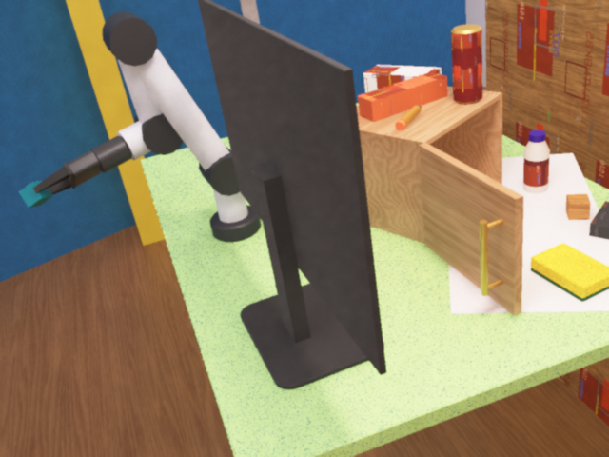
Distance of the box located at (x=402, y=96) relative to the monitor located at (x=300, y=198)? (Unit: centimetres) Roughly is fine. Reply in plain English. The straight-line distance between the monitor located at (x=300, y=198) and the box located at (x=402, y=96) is 48 cm.
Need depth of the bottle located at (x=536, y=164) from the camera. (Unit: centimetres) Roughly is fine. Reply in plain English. The distance between the lens and the bottle located at (x=536, y=164) is 124 cm.
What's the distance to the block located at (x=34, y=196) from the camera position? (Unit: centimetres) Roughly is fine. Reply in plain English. The range from the camera to the block located at (x=34, y=196) is 111 cm.
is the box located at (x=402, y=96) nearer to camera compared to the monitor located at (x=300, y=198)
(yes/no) no
